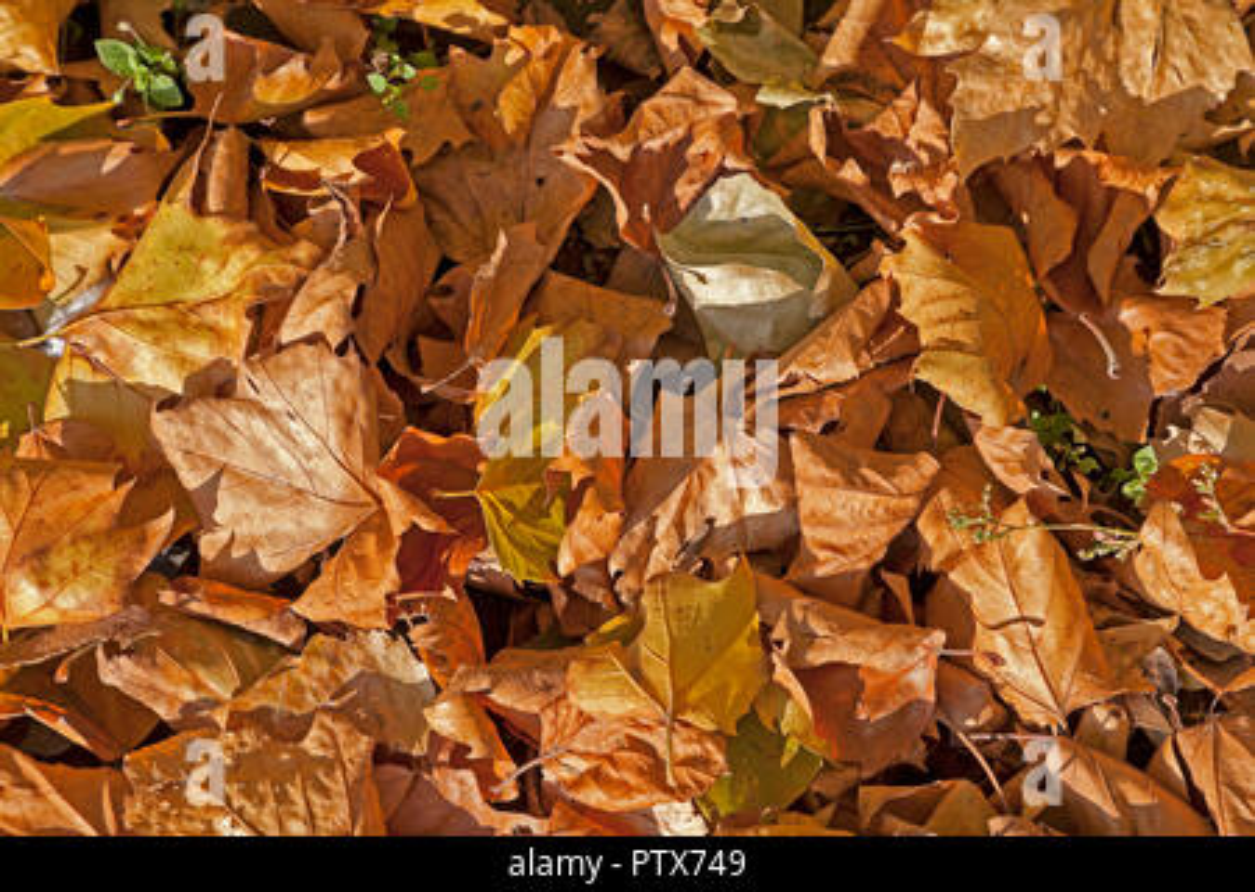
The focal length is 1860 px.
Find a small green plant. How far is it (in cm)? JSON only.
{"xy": [999, 531], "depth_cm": 99.1}
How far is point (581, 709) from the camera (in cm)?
98.1
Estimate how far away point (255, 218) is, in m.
1.067
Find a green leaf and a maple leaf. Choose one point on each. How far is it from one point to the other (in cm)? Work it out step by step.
Green leaf: pixel (681, 656), depth ≈ 97.7 cm
Maple leaf: pixel (974, 316), depth ≈ 99.9 cm
Gap in the image plane ≈ 24.0 cm
Depth gap = 99.9 − 97.7 = 2.2 cm
Total distance = √(gap in the image plane² + depth gap²) = √(24.0² + 2.2²) = 24.1 cm
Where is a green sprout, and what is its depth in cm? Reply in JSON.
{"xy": [397, 68], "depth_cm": 107.2}
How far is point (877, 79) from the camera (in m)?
1.066
